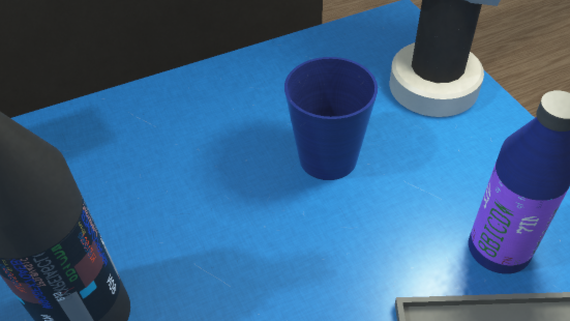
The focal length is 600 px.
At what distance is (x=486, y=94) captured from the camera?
71.7cm

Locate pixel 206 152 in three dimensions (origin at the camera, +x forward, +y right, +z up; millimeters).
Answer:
(667, -87, 8)

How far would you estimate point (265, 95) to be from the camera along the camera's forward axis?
2.386ft

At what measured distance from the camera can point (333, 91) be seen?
632mm

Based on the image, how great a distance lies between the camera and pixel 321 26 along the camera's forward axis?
2.683 ft

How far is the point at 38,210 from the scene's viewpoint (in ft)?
1.25

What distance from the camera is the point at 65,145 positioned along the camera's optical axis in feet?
2.23

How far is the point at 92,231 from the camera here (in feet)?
1.47

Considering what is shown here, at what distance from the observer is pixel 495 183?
1.622 feet

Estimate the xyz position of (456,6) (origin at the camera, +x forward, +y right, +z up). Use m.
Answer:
(0.607, 0.173, 0.155)

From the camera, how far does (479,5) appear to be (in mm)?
620
